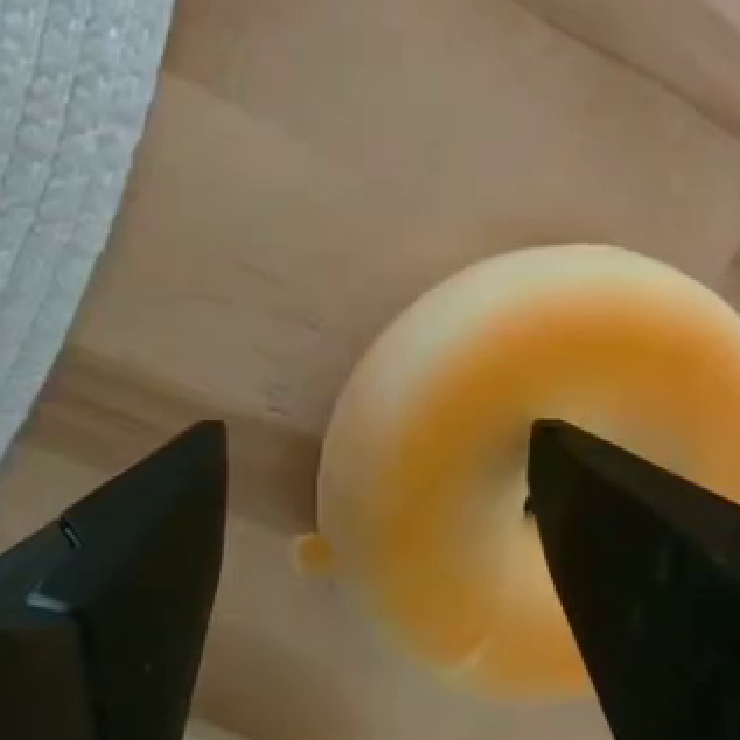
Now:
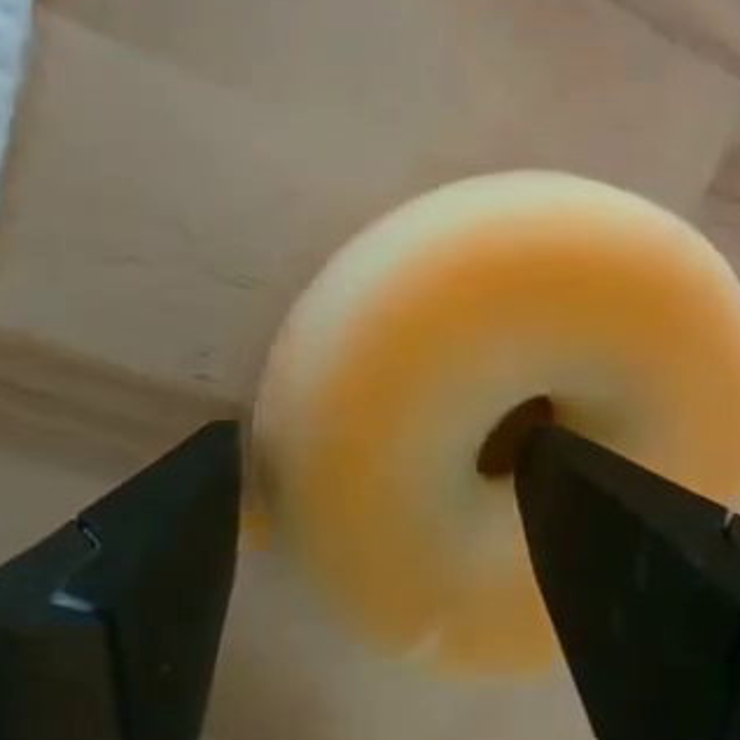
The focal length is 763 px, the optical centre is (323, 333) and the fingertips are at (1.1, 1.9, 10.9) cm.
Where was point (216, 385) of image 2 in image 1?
[290, 419]
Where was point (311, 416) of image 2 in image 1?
[373, 451]
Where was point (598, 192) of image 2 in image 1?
[644, 266]
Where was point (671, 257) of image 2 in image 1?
[705, 329]
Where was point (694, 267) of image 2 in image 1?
[724, 337]
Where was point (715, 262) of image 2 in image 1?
out of view
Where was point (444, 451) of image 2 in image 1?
[492, 488]
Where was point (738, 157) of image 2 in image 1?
out of view
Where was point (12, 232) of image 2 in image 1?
[119, 274]
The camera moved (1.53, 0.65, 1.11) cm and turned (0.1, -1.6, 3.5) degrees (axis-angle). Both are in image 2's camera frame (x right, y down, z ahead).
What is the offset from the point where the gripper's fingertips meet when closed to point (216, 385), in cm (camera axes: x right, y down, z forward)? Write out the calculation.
Match in image 1: (290, 419)
Lens distortion: small
Corrected for the turn = (290, 419) rotated by (-0.1, 1.6, -3.5) degrees = (317, 421)
Shift in x = 317 − 216 = 101 px
Pixels from centre = 317 − 323 = -6 px
Depth = (focal length × move right − pixels from centre × move ahead) / shift = (763 × 1.53 − (-6) × 1.11) / 101 = (1167.39 − (-6.66)) / 101 = 1174.05 / 101 = 11.6 cm
Right of the camera = (x − centre x) × depth / focal length = (216 − 323) × 11.6 / 763 = -1.6 cm
Down from the camera = (y − centre y) × depth / focal length = (385 − 333) × 11.6 / 763 = 0.8 cm
From the fingertips = (right, down, depth) − fingertips = (-1.6, 0.8, 11.6) − (1.1, 1.9, 10.9) = (-2.7, -1.1, 0.7) cm
Between the fingers? maybe
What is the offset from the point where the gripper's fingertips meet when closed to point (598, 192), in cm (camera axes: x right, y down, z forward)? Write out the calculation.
Match in image 1: (644, 266)
Lens distortion: small
Corrected for the turn = (644, 266) rotated by (-0.1, 1.6, -3.5) degrees = (665, 246)
Shift in x = 665 − 598 = 67 px
Pixels from centre = 665 − 323 = 342 px
Depth = (focal length × move right − pixels from centre × move ahead) / shift = (763 × 1.53 − 342 × 1.11) / 67 = (1167.39 − 379.62) / 67 = 787.77 / 67 = 11.8 cm
Right of the camera = (x − centre x) × depth / focal length = (598 − 323) × 11.8 / 763 = 4.3 cm
Down from the camera = (y − centre y) × depth / focal length = (192 − 333) × 11.8 / 763 = -2.2 cm
From the fingertips = (right, down, depth) − fingertips = (4.3, -2.2, 11.8) − (1.1, 1.9, 10.9) = (3.2, -4.1, 0.9) cm
Between the fingers? no
